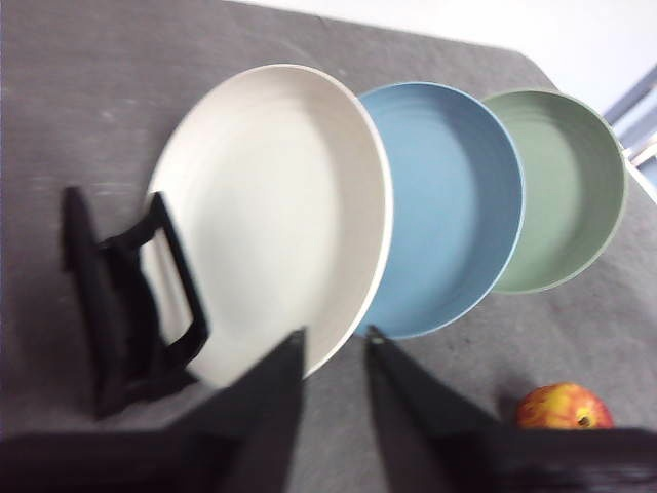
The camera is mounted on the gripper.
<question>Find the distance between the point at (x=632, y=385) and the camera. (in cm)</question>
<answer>Maybe 53 centimeters.</answer>
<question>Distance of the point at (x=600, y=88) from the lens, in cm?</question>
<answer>It's roughly 123 centimeters from the lens.</answer>
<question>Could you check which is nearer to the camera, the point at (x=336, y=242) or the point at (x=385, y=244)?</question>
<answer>I'd say the point at (x=385, y=244).</answer>
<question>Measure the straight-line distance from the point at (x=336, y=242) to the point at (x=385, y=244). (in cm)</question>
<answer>Around 4 centimeters, point to point.</answer>
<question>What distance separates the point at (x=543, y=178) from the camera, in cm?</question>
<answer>Maybe 46 centimeters.</answer>
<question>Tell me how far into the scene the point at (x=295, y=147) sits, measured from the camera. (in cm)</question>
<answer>31 centimeters, roughly.</answer>
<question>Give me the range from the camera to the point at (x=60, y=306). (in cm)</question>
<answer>It's roughly 32 centimeters from the lens.</answer>
